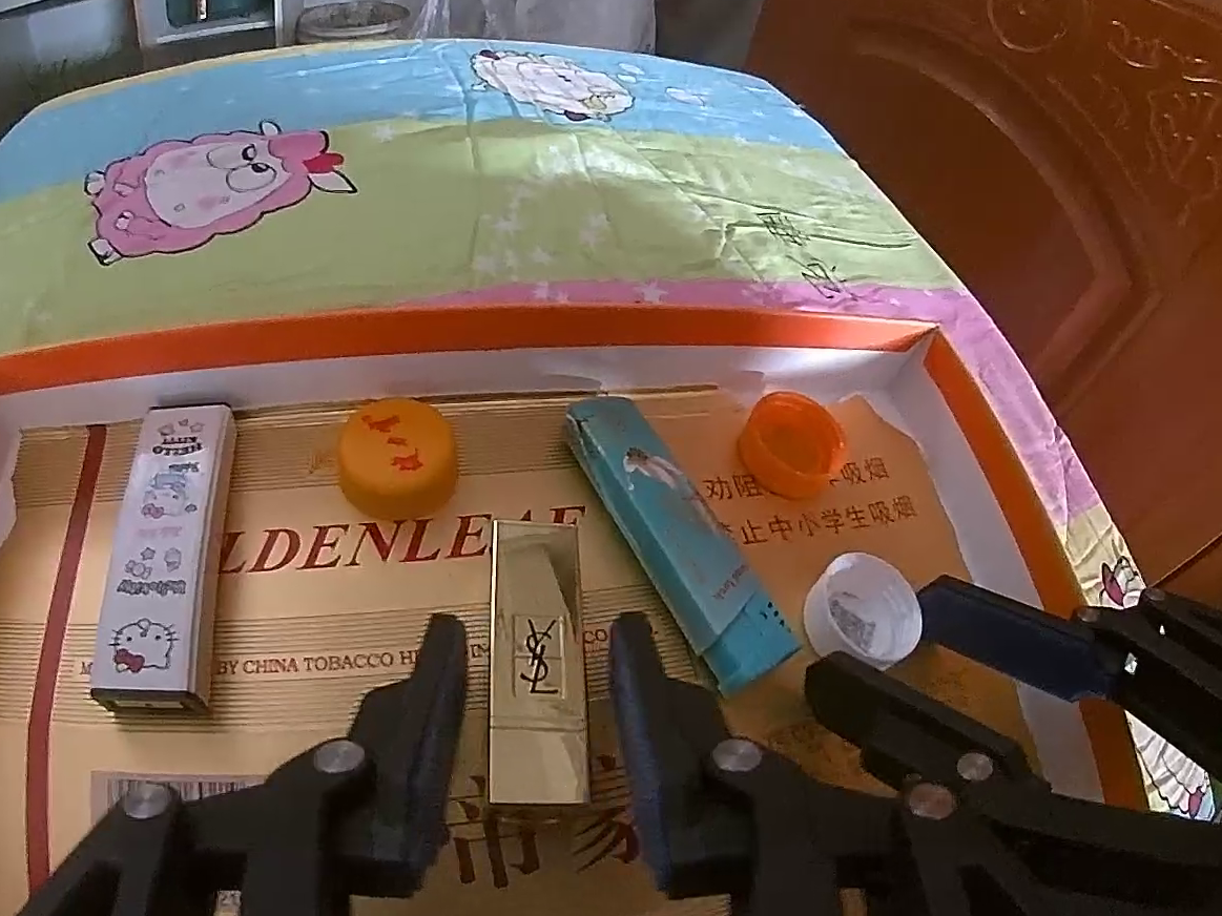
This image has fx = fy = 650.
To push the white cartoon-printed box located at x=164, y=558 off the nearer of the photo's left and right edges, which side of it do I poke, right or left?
right
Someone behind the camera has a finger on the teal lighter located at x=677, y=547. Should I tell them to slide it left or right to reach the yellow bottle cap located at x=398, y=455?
left
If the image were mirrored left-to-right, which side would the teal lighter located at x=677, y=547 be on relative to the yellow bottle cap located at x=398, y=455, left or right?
left
